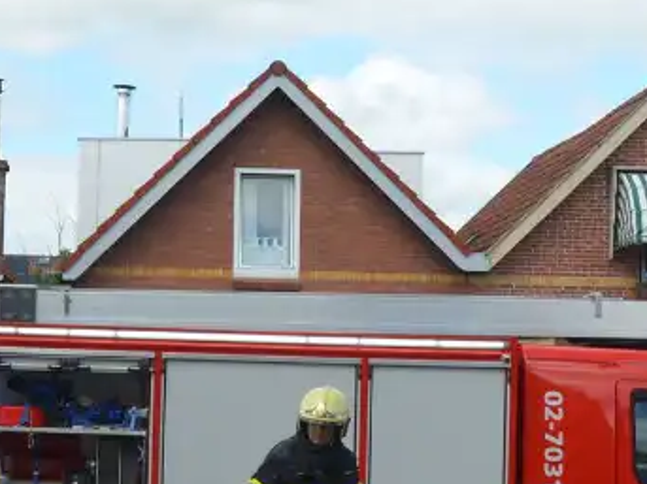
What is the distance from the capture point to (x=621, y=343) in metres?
12.2

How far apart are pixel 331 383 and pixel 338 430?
1.49m

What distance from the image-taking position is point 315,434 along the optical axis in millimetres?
9064

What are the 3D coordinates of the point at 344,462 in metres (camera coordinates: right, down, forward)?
(0.10, 1.12, 9.09)

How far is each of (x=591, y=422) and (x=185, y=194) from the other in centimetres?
1410

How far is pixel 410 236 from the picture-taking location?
24578 mm

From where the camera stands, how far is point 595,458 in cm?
1065

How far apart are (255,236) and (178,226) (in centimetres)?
108

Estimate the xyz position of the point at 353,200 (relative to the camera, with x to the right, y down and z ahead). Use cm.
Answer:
(39, -57, 2453)

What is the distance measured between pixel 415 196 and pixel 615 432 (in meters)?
14.0

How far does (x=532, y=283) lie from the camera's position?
2466cm

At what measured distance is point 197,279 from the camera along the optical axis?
24.1 meters

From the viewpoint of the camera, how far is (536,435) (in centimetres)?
1064

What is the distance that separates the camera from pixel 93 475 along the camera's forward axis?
1090cm

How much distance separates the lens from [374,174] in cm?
2441

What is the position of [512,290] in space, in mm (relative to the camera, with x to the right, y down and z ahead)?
(2493, 659, 24504)
